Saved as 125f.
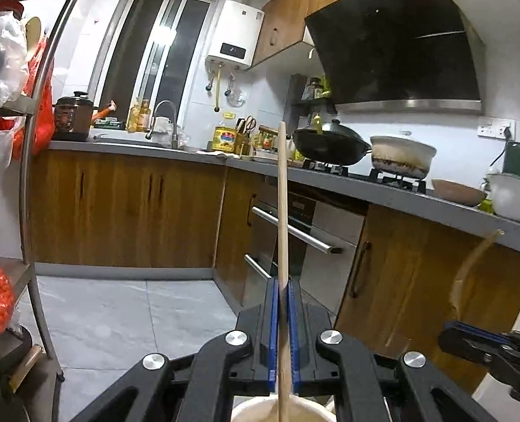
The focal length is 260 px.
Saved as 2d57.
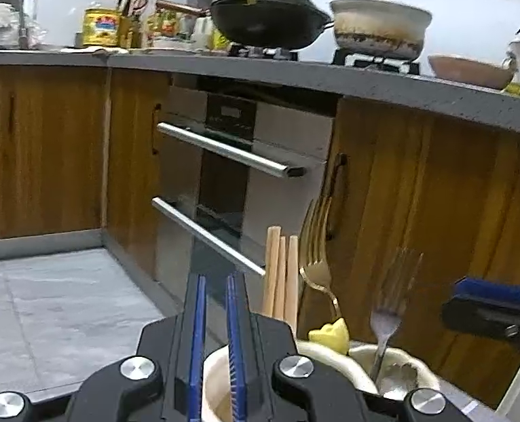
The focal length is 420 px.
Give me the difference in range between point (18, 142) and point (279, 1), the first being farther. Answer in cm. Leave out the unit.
25.5

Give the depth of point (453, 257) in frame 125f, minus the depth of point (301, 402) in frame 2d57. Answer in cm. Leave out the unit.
31.6

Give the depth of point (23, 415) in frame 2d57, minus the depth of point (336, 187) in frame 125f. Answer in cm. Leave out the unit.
-61.6

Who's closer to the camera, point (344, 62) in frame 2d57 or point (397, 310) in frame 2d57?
point (397, 310) in frame 2d57

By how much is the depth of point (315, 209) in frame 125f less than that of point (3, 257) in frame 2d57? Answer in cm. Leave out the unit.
58.0

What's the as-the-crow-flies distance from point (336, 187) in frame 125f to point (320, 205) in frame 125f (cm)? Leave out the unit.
11.0

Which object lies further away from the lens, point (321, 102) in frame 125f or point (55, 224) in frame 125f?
point (321, 102) in frame 125f

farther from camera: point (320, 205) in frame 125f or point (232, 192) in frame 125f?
point (232, 192) in frame 125f

